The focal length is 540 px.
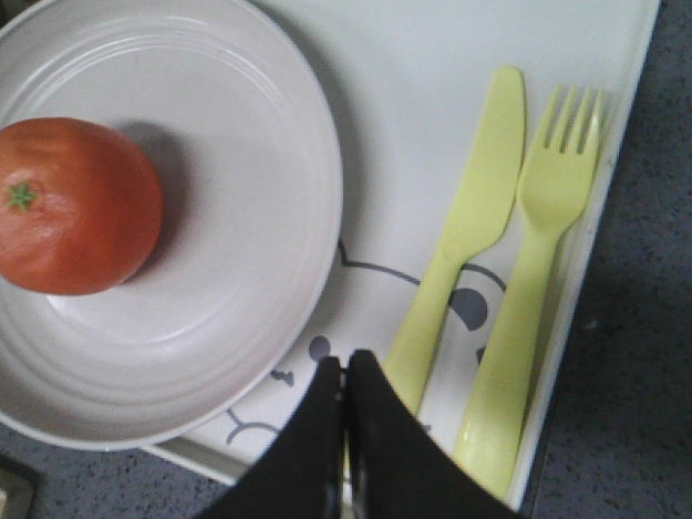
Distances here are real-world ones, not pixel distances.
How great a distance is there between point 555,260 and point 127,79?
8.18 inches

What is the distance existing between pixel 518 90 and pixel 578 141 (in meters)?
0.03

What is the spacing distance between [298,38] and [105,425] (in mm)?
182

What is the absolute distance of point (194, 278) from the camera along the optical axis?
23.9 centimetres

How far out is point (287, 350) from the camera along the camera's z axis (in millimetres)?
207

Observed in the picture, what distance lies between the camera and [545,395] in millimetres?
196

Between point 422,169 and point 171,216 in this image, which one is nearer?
point 422,169

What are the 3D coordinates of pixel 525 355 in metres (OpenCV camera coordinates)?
(0.065, 0.035, 0.200)

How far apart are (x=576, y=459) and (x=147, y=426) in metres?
0.16

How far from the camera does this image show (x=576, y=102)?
210 mm

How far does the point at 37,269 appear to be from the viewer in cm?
19.8

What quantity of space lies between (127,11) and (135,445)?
0.20 meters

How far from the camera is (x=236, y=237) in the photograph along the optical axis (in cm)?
23.8

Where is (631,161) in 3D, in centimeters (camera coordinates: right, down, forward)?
(11.0, -3.8, 21.2)

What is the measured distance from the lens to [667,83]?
0.21 m

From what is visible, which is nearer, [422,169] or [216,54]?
[422,169]

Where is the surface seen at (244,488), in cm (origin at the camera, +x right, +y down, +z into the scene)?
(-1.3, 2.9, 6.9)

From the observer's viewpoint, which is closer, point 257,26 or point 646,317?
point 646,317

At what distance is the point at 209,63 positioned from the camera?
25.0 cm

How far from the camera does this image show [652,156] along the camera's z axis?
0.691 ft

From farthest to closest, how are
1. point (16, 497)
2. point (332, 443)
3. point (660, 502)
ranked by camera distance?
point (16, 497) → point (660, 502) → point (332, 443)

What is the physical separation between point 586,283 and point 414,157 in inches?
3.26

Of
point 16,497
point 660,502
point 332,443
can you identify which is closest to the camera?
point 332,443
